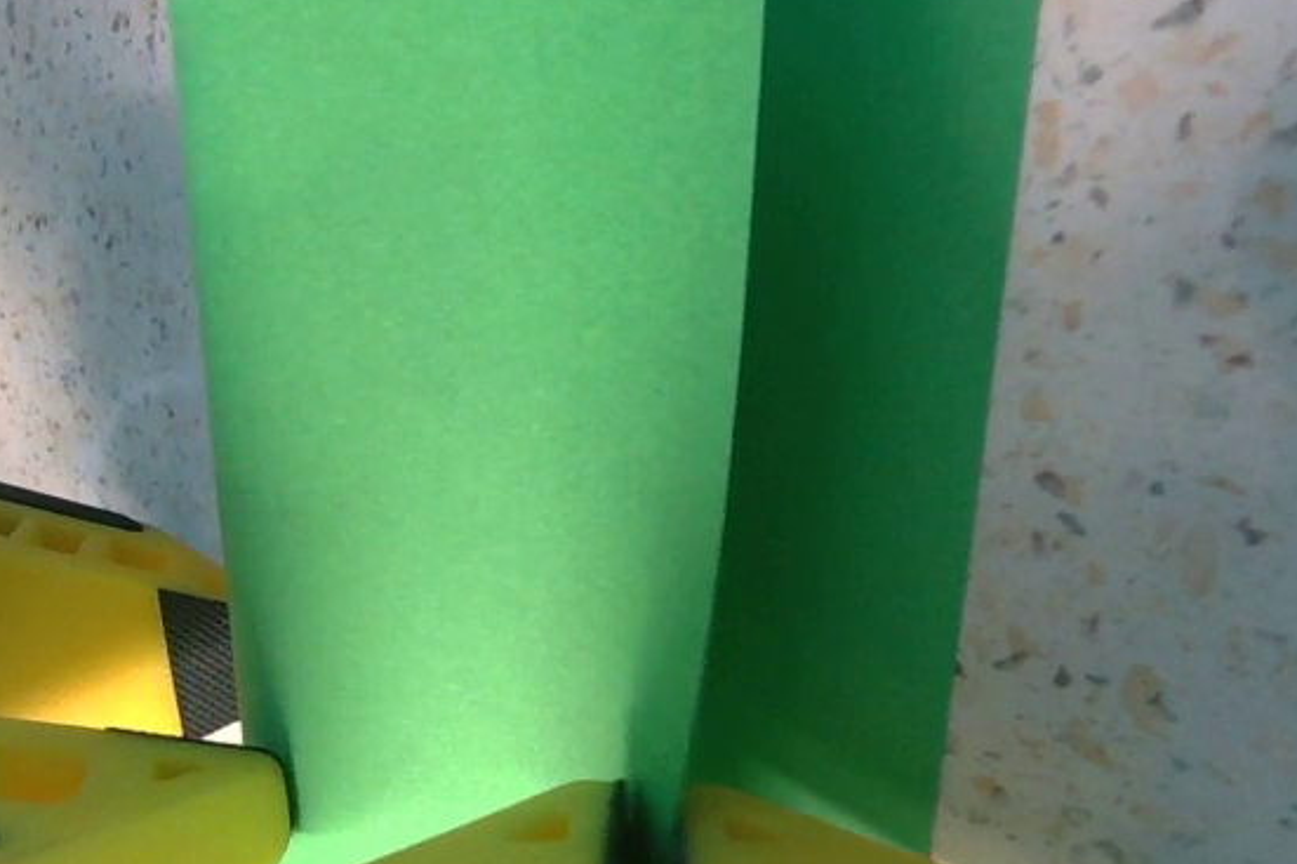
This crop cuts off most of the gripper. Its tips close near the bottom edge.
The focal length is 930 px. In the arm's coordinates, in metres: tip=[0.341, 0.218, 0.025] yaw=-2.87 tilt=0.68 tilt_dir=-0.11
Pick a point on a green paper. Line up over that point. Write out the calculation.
Green paper: pixel (469, 144)
Going straight down, the gripper lands at: (645, 827)
Error right in the image ≈ -0.022 m
Error up in the image ≈ 0.067 m
Image right, in the arm's axes = (cos(yaw), sin(yaw)) = (cos(-2.87), sin(-2.87)) = (-0.963, -0.268)
Image up, in the arm's axes = (-sin(yaw), cos(yaw)) = (0.268, -0.963)
Move = error right × image right + error up × image up = -0.022 × (-0.963, -0.268) + 0.067 × (0.268, -0.963) = (0.039, -0.059) m
New position = tip + move = (0.341, 0.218) + (0.039, -0.059) = (0.380, 0.159) m
Distance to move = √(0.039² + (-0.059)²) = 0.071 m
Lined up to begin with (within 0.02 m)? 0.071 ≥ 0.02, so no
